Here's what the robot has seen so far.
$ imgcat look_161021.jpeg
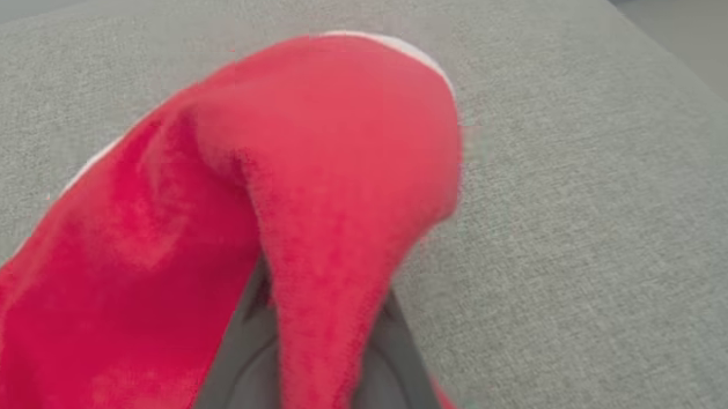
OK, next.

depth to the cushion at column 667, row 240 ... 19 cm.
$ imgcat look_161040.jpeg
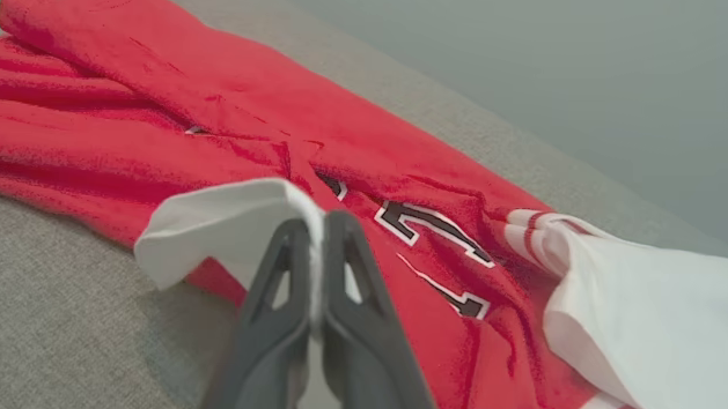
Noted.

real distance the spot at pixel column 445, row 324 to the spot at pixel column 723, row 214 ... 53 cm.
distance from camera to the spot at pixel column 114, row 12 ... 27 cm.
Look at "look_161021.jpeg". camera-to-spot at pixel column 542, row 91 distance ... 23 cm.
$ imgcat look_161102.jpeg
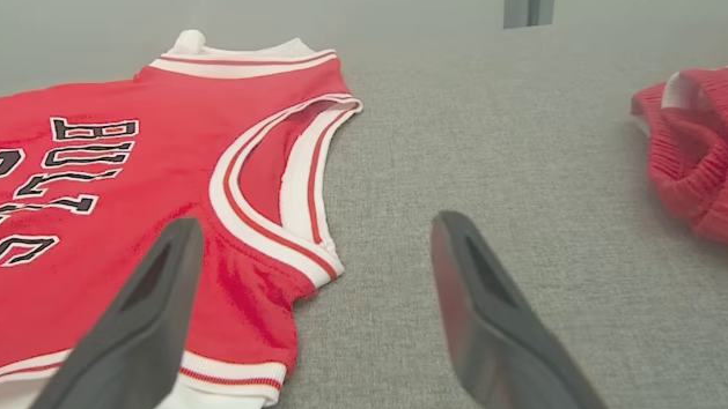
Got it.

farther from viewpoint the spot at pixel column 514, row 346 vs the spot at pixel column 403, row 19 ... The spot at pixel column 403, row 19.
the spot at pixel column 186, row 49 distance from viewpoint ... 46 cm.
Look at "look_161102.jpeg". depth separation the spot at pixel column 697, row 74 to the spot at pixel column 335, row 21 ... 49 cm.
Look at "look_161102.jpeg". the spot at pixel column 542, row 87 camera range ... 37 cm.
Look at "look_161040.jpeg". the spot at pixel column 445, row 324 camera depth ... 20 cm.
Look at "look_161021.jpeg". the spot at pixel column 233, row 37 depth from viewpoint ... 26 cm.
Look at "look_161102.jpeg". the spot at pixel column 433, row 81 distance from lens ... 39 cm.
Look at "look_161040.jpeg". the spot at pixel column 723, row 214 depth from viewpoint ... 62 cm.
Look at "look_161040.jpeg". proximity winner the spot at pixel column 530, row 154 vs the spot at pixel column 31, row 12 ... The spot at pixel column 31, row 12.
